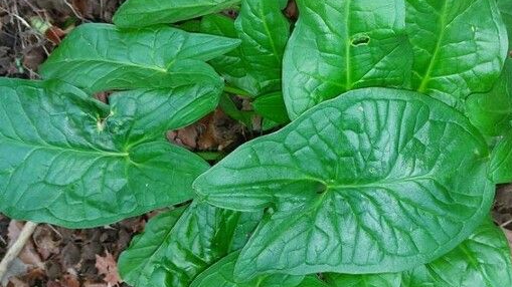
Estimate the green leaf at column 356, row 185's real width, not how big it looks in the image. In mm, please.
My estimate is 101 mm.
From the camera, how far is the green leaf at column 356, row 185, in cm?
I'd say 56.6 cm.
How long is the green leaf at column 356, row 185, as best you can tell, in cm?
around 15.8 cm
